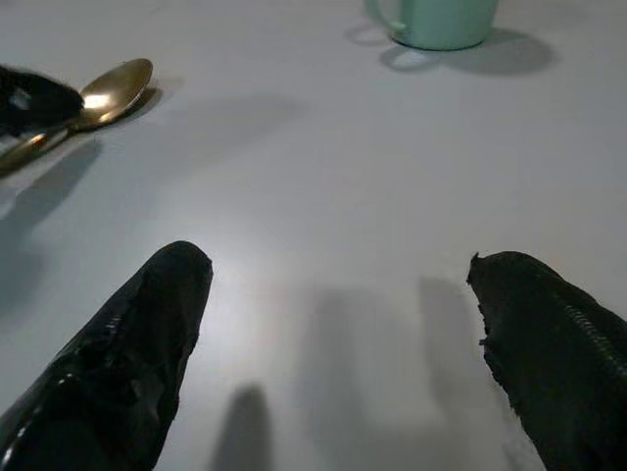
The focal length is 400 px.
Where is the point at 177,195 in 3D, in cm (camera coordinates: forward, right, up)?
(17.1, -5.8, 1.6)

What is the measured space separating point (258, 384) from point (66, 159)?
0.157 meters

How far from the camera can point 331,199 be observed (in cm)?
16.3

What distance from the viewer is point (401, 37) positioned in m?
0.265

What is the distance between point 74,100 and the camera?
0.651 feet

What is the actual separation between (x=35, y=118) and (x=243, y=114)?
0.096 metres

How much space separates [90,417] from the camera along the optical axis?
56mm

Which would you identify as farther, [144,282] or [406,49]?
[406,49]

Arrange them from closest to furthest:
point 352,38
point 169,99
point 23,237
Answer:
point 23,237
point 169,99
point 352,38

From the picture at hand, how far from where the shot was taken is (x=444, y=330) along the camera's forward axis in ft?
0.391

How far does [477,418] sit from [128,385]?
81mm

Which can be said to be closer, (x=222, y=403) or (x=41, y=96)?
(x=222, y=403)

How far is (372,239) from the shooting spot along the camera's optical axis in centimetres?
14.6

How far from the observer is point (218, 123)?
0.210 m

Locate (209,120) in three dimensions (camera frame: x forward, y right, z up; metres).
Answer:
(0.213, -0.056, 0.060)

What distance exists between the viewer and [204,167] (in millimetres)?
184

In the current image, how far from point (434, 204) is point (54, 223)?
15.5cm

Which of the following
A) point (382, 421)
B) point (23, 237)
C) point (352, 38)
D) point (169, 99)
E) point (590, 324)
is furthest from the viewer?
point (352, 38)

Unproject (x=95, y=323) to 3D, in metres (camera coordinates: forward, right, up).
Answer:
(0.065, -0.036, -0.015)

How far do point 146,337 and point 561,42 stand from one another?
0.302m

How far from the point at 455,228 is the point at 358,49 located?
0.557 feet

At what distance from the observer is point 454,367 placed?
11.0cm

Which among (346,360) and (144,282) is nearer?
(144,282)
